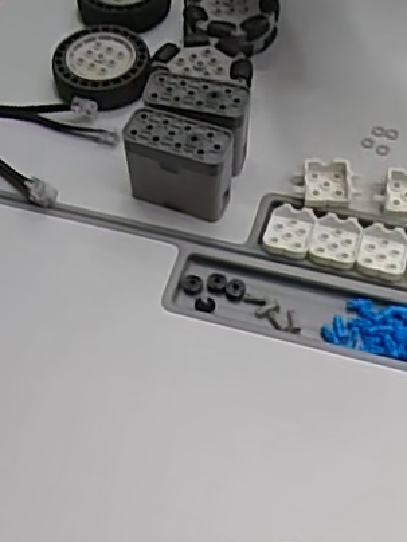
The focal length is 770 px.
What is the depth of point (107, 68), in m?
0.48
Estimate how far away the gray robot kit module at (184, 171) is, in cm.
41.8
